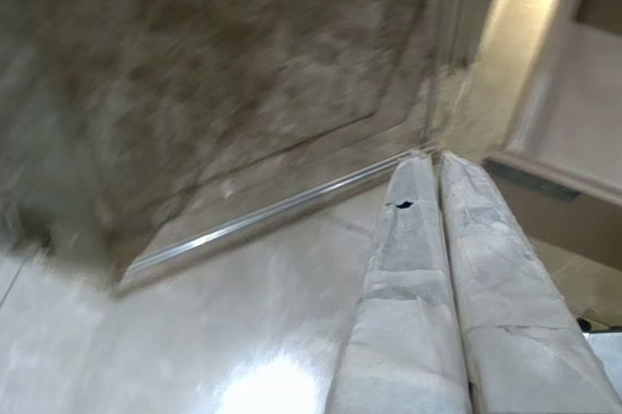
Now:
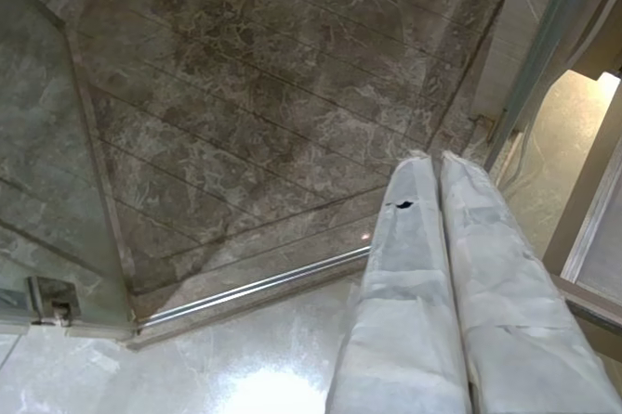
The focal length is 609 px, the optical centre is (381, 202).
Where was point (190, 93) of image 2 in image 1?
[155, 52]
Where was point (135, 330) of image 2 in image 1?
[116, 279]
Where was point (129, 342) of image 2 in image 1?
[112, 292]
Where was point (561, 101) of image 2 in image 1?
[511, 33]
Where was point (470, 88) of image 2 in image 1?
[424, 27]
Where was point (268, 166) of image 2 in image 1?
[234, 115]
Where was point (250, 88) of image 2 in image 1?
[213, 43]
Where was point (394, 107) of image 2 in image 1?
[352, 49]
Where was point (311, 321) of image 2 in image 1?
[287, 257]
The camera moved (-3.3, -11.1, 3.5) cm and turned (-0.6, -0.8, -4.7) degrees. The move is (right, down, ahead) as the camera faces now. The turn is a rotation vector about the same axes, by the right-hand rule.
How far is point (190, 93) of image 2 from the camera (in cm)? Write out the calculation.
Match in image 1: (155, 52)
Lens distortion: small
Corrected for the turn = (155, 52) rotated by (0.6, 0.8, 4.7) degrees = (177, 28)
Parallax in y = 28 - 93 = -65 px
Pixels from centre = 28 - 202 = -174 px
Depth = (focal length * move down - pixels from centre * move ahead) / parallax = (609 * (-11.1) - (-174) * 3.5) / (-65) = (-6759.9 - (-609)) / (-65) = -6150.9 / (-65) = 94.6 cm
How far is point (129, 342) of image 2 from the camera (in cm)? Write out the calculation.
Match in image 1: (112, 292)
Lens distortion: small
Corrected for the turn = (112, 292) rotated by (0.6, 0.8, 4.7) degrees = (116, 263)
Parallax in y = 263 - 342 = -79 px
Pixels from centre = 263 - 202 = 61 px
Depth = (focal length * move down - pixels from centre * move ahead) / parallax = (609 * (-11.1) - 61 * 3.5) / (-79) = (-6759.9 - 213.5) / (-79) = -6973.4 / (-79) = 88.3 cm
